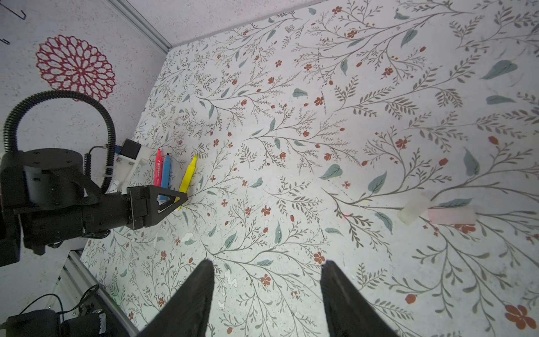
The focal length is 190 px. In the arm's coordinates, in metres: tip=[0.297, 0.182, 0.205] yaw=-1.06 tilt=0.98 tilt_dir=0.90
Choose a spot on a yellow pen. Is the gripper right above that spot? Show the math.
Yellow pen: at (189, 171)
Going straight down, the gripper lands at: (336, 258)
Gap right in the picture: about -0.291 m
Gap up in the picture: about 0.162 m
Picture right, in the arm's axes = (cos(yaw), sin(yaw)) = (cos(-1.06), sin(-1.06)) = (0.489, -0.872)
Picture up, in the arm's axes = (-sin(yaw), cos(yaw)) = (0.872, 0.489)
Move = gap right * picture right + gap up * picture up = -0.291 * (0.489, -0.872) + 0.162 * (0.872, 0.489) = (-0.001, 0.333) m
Target = tip + move = (0.297, 0.182) + (-0.001, 0.333) = (0.296, 0.515) m
Distance to move = sqrt((-0.001)^2 + 0.333^2) = 0.333 m
Lined up (within 0.02 m)? 0.333 >= 0.02, so no
